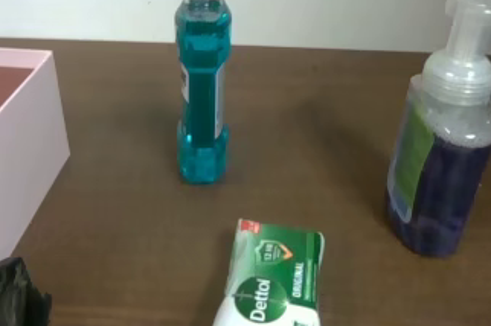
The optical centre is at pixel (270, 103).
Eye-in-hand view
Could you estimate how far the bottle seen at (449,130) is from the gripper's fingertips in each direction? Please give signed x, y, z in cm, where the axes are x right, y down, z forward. [10.7, -1.9, 19.9]
